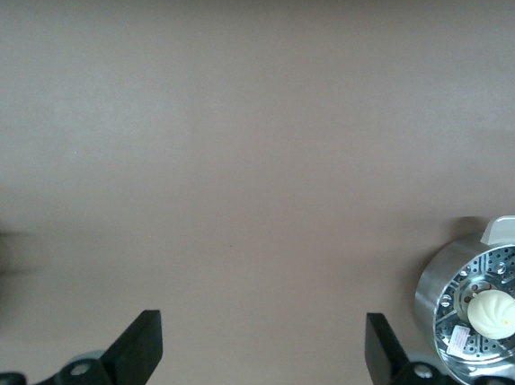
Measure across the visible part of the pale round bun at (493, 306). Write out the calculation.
True span: about 8.0 cm
Endpoints: (493, 289), (493, 339)
Span in pixels = 339 - 289 = 50 px
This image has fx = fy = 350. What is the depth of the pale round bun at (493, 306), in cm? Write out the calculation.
Distance = focal length * true span / span in pixels = 350 * 8.0 / 50 = 56.0 cm
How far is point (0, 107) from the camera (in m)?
0.53
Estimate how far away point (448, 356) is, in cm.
59.6
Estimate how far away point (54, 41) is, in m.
0.52
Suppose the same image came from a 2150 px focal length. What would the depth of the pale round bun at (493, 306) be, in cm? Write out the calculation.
Distance = focal length * true span / span in pixels = 2150 * 8.0 / 50 = 344.0 cm
